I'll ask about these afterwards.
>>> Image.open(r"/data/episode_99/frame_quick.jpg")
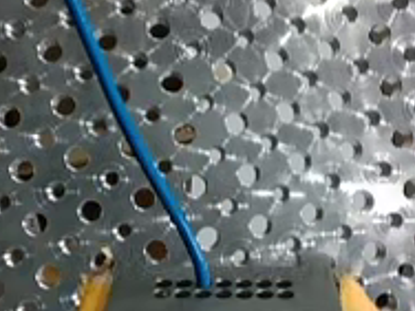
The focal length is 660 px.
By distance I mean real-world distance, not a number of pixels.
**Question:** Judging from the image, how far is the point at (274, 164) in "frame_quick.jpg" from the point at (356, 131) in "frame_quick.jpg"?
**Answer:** ~1.3 inches

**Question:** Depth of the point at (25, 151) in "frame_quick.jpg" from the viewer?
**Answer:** ~9.5 inches

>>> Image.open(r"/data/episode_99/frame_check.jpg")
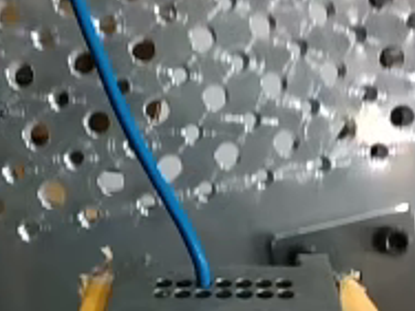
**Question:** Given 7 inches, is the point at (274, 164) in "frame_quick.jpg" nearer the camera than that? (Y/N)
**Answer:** N

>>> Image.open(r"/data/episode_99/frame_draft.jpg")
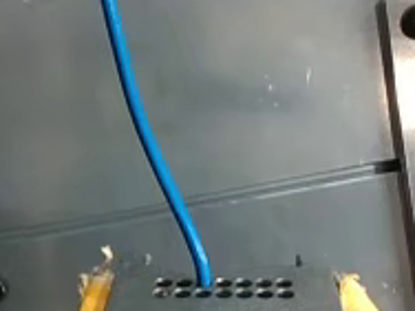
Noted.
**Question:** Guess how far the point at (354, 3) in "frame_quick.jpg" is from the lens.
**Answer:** ~10.0 inches

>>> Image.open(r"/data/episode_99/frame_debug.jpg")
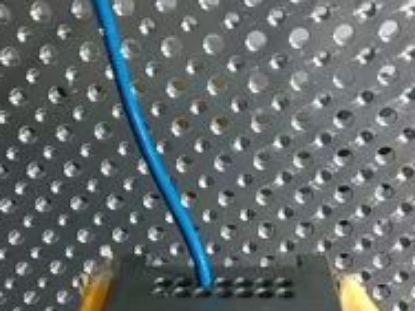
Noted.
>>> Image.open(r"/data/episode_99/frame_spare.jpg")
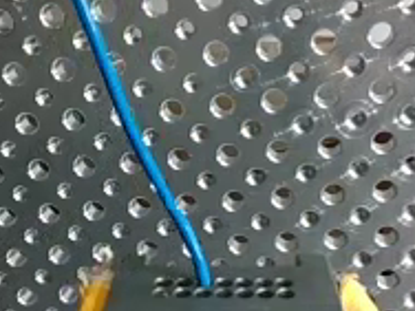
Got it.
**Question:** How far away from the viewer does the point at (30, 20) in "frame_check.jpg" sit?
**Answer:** ~8.5 inches

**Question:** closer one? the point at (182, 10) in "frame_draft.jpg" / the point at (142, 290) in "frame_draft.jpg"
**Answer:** the point at (142, 290) in "frame_draft.jpg"

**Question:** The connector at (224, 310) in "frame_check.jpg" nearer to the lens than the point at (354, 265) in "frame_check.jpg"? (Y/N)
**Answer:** Y

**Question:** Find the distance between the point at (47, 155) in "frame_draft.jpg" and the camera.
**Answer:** ~7.8 inches

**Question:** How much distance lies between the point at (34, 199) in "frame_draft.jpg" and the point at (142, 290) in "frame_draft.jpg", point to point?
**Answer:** ~3.6 inches

